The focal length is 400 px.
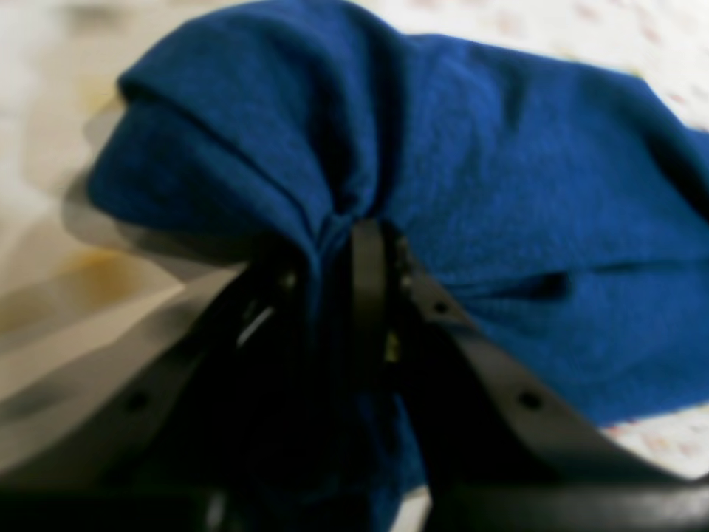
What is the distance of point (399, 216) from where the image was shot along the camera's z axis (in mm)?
128

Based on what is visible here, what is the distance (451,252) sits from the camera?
134mm

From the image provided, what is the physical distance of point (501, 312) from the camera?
140mm

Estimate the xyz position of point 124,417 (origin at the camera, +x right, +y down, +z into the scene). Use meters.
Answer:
(-0.034, 0.023, 0.058)

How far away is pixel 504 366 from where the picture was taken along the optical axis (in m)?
0.071

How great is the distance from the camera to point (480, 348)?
0.075 m

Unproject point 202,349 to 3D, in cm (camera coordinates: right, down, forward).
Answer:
(-2.8, 1.6, 7.3)

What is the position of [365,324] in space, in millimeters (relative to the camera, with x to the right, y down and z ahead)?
(3, 14, 97)

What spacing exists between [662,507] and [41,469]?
7.2 centimetres

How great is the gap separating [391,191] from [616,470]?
0.093 metres

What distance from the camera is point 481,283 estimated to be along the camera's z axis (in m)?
0.139

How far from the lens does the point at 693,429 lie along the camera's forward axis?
0.613 feet

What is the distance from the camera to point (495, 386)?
6.5 centimetres

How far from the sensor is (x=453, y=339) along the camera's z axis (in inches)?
2.99
